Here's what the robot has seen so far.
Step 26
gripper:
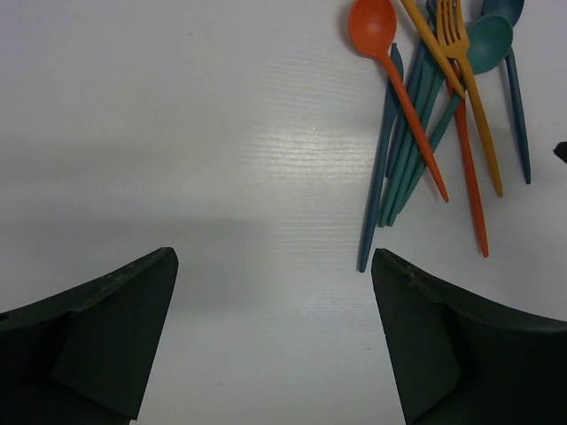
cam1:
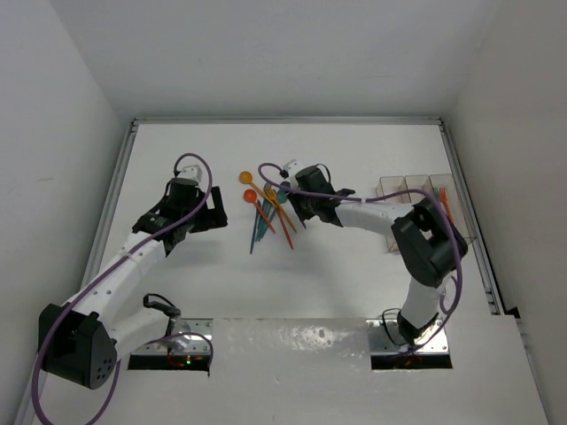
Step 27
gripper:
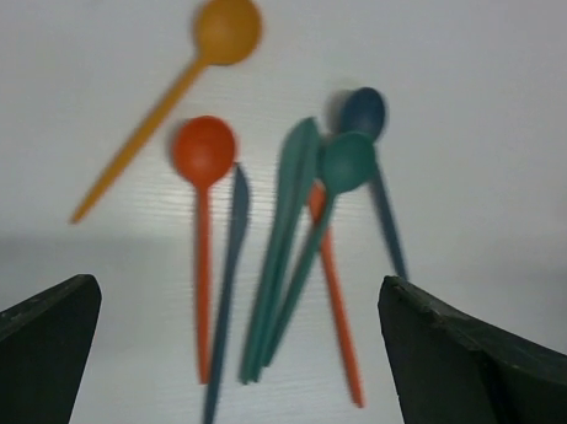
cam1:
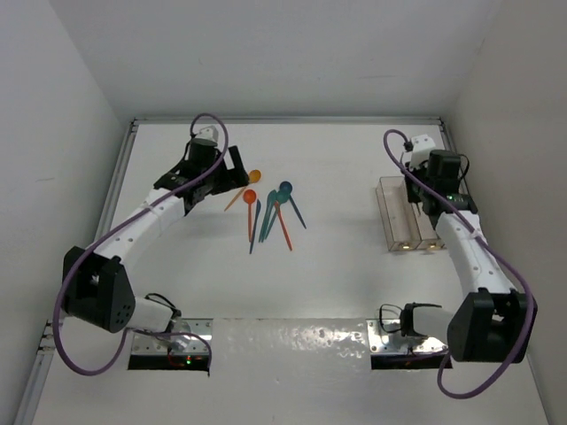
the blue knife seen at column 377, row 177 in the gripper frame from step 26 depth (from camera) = 11.1 in
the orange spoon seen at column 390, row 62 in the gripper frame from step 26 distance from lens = 10.5 in
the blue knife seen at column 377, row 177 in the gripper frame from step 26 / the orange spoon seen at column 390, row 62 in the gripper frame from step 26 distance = 3.5 in
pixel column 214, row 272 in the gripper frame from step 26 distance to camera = 10.6 in
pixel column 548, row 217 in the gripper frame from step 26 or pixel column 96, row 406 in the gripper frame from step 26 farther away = pixel column 548, row 217 in the gripper frame from step 26
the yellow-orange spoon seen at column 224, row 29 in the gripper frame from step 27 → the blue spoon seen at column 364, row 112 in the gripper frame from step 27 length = 4.3 in
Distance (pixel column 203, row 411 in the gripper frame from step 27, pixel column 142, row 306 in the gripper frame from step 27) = 3.3 in
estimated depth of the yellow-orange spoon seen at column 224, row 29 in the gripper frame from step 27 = 12.1 in
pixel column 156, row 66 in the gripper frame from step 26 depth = 9.5 in
